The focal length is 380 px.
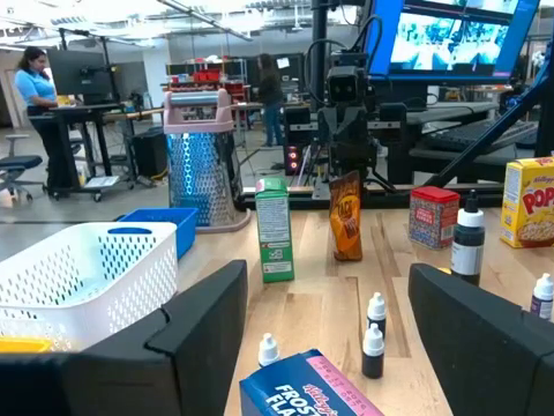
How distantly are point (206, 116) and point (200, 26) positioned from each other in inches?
138.88

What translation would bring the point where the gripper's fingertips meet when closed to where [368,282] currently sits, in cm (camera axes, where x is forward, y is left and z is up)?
(34.7, -9.8, -7.2)

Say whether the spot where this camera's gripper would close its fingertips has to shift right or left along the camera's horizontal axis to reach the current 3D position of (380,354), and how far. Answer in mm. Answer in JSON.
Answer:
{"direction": "right", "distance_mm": 72}

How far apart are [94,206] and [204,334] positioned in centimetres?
308.3

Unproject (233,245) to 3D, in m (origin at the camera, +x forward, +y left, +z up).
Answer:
(0.589, 0.067, -0.059)

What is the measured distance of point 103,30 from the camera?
12.460 ft

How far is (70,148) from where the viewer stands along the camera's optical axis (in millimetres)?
3503

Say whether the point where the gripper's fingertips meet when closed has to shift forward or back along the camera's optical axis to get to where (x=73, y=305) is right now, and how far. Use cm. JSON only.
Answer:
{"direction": "forward", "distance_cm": 20.6}

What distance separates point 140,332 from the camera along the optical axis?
0.066 m

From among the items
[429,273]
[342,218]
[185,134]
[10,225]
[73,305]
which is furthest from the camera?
[10,225]

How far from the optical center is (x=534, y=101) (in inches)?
25.57

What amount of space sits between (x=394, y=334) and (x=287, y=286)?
0.139 m

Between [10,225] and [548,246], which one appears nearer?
[548,246]

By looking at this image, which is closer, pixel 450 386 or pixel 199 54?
pixel 450 386

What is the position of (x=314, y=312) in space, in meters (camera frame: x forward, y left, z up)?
(0.407, -0.042, -0.114)

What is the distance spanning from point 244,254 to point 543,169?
17.35 inches

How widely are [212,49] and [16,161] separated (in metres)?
2.125

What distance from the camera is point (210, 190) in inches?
26.44

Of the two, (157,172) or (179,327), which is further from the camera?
(157,172)

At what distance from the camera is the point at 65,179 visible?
11.527 ft

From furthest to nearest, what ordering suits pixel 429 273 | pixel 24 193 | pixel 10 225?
pixel 24 193 → pixel 10 225 → pixel 429 273

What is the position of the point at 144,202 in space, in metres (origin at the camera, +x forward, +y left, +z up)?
(2.827, 0.978, 0.038)

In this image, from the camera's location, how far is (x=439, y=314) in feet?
0.283

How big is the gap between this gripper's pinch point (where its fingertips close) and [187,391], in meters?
0.055

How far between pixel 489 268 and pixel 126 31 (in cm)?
418.9

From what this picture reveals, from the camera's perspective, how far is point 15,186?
334.3cm

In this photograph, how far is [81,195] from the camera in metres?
3.044
